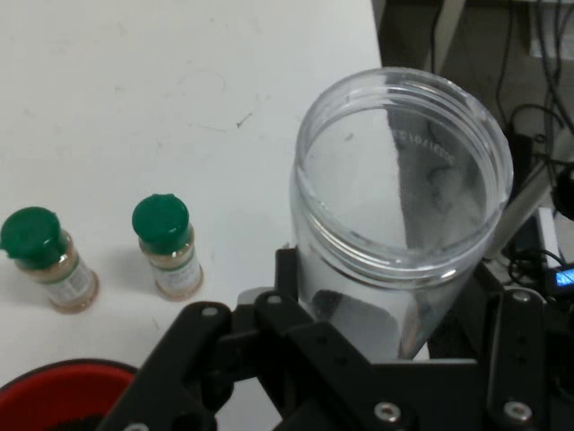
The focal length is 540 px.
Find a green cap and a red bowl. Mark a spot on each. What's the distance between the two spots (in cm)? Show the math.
Green cap: pixel (32, 238), depth ≈ 34.0 cm
Red bowl: pixel (68, 391), depth ≈ 35.1 cm
Offset across the image ≈ 10.0 cm
Depth offset = 35.1 - 34.0 = 1.1 cm
Distance = √(offset across the image² + depth offset²) = √(10.0² + 1.1²) = 10.1 cm
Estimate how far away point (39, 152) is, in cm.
49.6
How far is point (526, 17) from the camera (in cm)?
138.1
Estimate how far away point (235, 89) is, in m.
0.544
